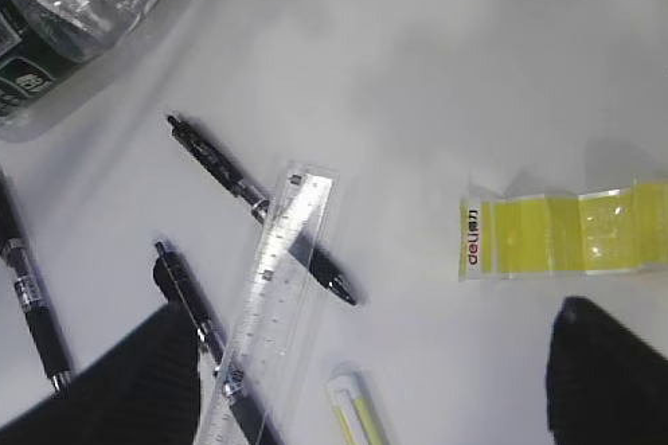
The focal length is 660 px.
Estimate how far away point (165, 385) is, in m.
0.10
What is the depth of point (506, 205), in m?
0.32
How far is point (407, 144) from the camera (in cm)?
34.2
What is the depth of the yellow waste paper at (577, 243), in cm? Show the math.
Real size ≈ 3.6 cm
Opposite edges: (574, 196), (579, 272)
Size in the image = √((579 - 574)² + (272 - 196)²) = 76 px
Distance from the camera = focal length × real size / size in the image = 660 × 3.6 / 76 = 31.3 cm
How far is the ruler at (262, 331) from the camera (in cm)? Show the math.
Real size ≈ 3.1 cm
Opposite edges: (235, 323), (292, 340)
Size in the image = √((292 - 235)² + (340 - 323)²) = 59 px
Distance from the camera = focal length × real size / size in the image = 660 × 3.1 / 59 = 34.7 cm
